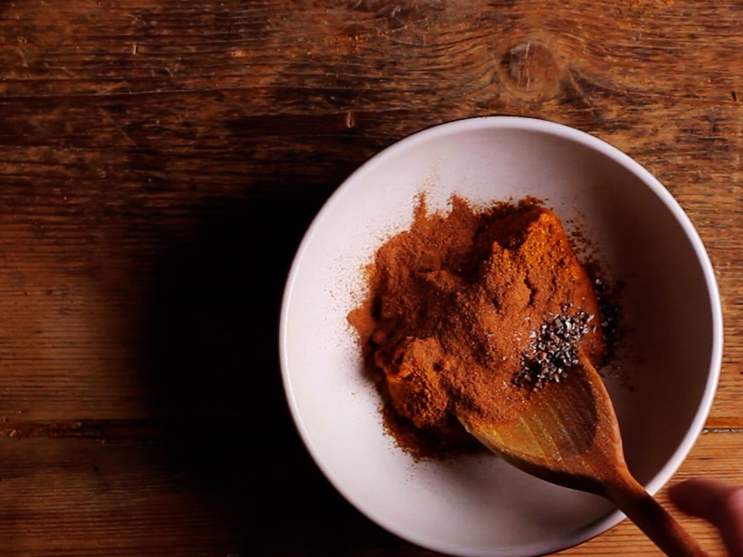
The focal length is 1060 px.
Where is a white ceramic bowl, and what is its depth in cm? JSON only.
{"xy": [643, 357], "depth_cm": 41.4}
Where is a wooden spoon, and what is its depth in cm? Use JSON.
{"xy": [589, 460], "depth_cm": 37.2}
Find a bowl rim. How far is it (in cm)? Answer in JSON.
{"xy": [656, 192], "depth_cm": 38.1}
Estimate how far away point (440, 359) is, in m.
0.381
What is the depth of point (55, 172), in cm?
42.3
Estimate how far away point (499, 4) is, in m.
0.428
